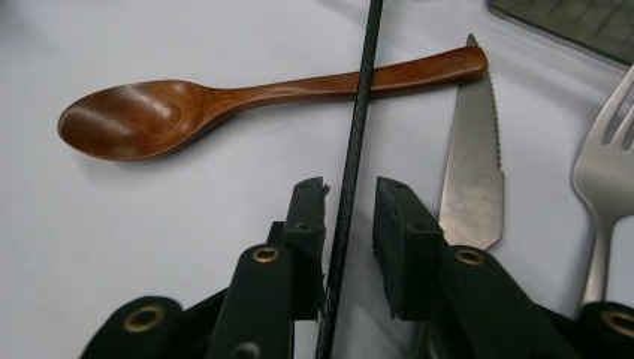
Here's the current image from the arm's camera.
measured distance pixel (238,53) to pixel (124,97) (cm): 6
distance from camera to pixel (193,54) (cm): 17
sensor-to-pixel (539,77) distance (cm): 13
